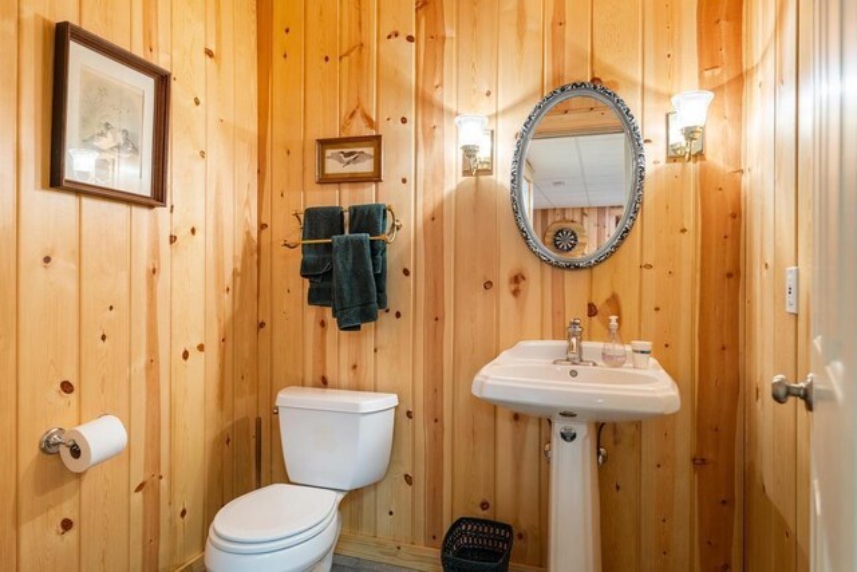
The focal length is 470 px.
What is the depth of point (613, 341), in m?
1.664
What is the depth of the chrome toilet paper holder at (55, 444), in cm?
132.1
